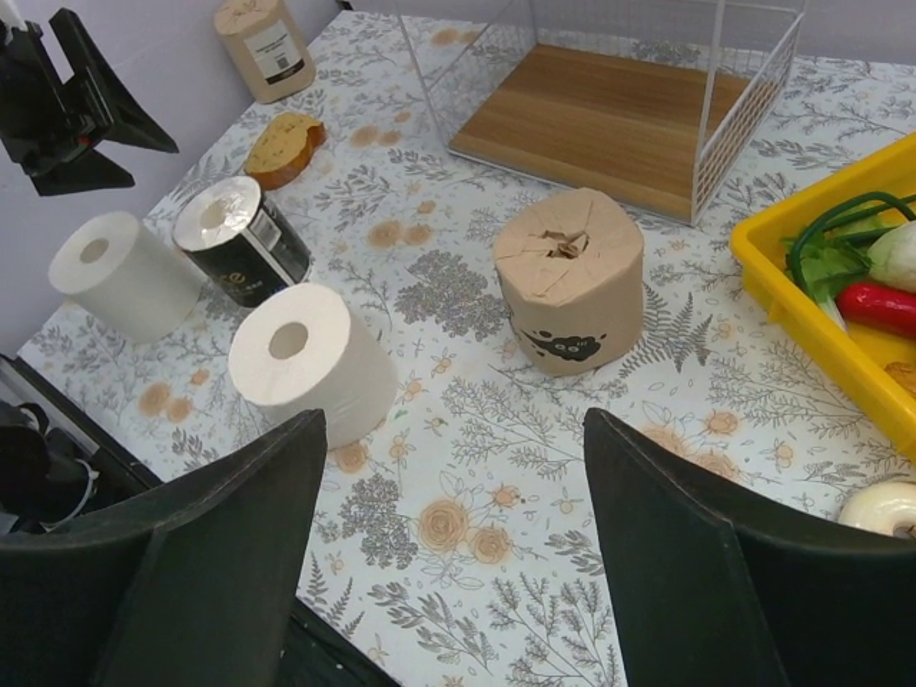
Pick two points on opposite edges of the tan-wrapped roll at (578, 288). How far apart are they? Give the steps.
Physical size ≈ 13.8 cm
Opposite edges: (552, 196), (601, 364)
Apparent size = √((601 - 552)² + (364 - 196)²) = 175 px
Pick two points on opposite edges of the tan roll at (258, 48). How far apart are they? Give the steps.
Physical size ≈ 9.7 cm
Opposite edges: (234, 61), (296, 28)
Apparent size = √((296 - 234)² + (61 - 28)²) = 70 px
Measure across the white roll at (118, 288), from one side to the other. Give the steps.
Physical size ≈ 10.7 cm
Opposite edges: (98, 318), (155, 236)
Apparent size = √((155 - 98)² + (318 - 236)²) = 100 px
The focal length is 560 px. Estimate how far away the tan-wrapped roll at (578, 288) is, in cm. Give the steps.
Distance = focal length × physical size / apparent size = 560 × 13.8 / 175 = 44.2 cm
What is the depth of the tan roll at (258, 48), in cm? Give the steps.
Distance = focal length × physical size / apparent size = 560 × 9.7 / 70 = 77.6 cm
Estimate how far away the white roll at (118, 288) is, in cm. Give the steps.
Distance = focal length × physical size / apparent size = 560 × 10.7 / 100 = 59.9 cm
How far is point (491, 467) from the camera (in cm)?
45.4
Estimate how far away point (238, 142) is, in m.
0.798
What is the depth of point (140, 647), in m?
0.065
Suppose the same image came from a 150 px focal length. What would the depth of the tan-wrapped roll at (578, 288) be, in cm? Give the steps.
Distance = focal length × physical size / apparent size = 150 × 13.8 / 175 = 11.8 cm
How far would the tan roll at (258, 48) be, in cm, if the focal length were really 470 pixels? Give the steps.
Distance = focal length × physical size / apparent size = 470 × 9.7 / 70 = 65.1 cm
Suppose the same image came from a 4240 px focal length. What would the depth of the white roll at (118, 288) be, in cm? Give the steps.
Distance = focal length × physical size / apparent size = 4240 × 10.7 / 100 = 453.7 cm
